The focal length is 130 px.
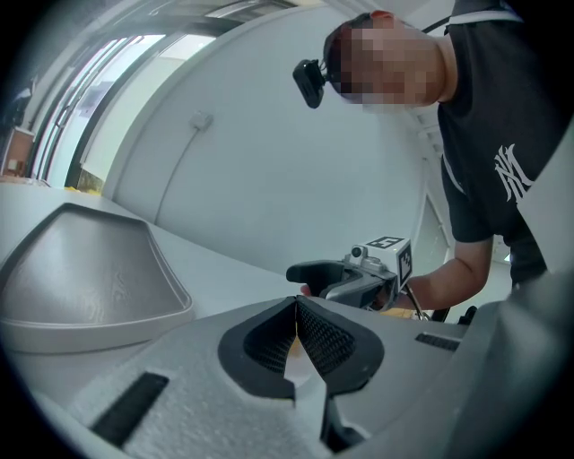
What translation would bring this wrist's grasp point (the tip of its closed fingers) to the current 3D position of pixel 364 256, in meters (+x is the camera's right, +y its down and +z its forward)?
(0.120, -0.006, 0.102)

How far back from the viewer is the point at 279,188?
637 millimetres

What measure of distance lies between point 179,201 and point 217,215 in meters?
0.183

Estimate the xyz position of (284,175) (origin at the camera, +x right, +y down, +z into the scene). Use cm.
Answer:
(-2.4, -26.7, 63.9)

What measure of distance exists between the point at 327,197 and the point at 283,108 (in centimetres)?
55.7

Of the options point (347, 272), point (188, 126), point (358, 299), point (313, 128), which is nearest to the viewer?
point (358, 299)

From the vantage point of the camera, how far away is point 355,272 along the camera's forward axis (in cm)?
19.2

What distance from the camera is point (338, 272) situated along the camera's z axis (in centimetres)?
21.3

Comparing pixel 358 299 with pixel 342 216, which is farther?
pixel 342 216

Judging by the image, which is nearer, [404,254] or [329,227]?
[404,254]

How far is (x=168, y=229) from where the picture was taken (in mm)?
480

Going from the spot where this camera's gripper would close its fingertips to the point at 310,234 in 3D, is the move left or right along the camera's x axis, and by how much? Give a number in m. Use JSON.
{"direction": "right", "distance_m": 0.107}

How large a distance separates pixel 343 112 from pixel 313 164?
20.31 inches

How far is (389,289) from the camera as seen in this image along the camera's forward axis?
6.68 inches

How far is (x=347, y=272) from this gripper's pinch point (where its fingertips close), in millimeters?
134

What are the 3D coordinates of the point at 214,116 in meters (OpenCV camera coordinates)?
(-0.352, -0.535, 0.479)

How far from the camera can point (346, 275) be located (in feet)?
0.684

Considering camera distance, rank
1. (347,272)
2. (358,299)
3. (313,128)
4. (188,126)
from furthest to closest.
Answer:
(313,128)
(188,126)
(347,272)
(358,299)

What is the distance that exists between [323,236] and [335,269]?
0.555m

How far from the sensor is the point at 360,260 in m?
0.212

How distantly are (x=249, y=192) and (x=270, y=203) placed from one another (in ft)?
0.355

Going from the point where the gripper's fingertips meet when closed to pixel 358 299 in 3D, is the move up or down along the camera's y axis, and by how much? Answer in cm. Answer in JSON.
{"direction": "down", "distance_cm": 3.0}

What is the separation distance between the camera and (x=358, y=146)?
2.579 ft

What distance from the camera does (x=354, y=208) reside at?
32.31 inches

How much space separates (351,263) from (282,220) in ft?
1.560

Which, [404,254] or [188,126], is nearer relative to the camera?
[404,254]

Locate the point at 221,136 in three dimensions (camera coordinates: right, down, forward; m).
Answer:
(-0.309, -0.425, 0.511)
